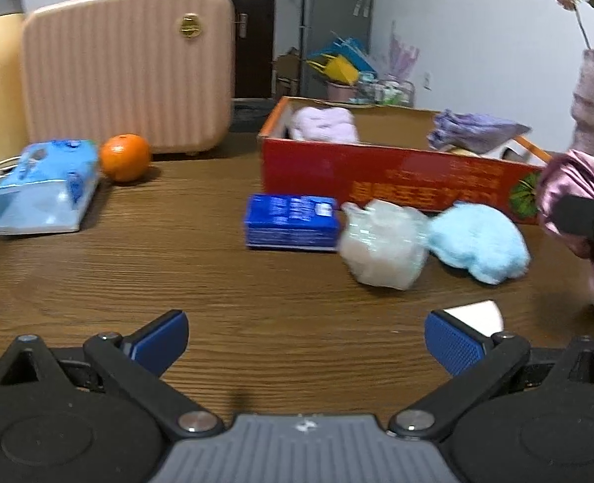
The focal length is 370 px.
Input: Please report the distance between the lens and the spot at 278,393. Measure in cm. Return JSON.
Output: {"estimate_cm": 18.4}
Input: Tell me which of the spot at 130,97 and the spot at 181,297 sits nearer to the lens. Return JSON.
Output: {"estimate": "spot at 181,297"}
Input: How far back from the lens is the blue packet at 293,222? Measure in cm. Return JSON.
Output: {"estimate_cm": 28.8}
Input: Please report the distance between the lens and the spot at 383,220. Measure in cm. Return JSON.
Output: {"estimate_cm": 23.8}
Input: What is the depth value of the spot at 299,299? Measure in cm. Return JSON.
Output: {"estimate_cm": 24.9}
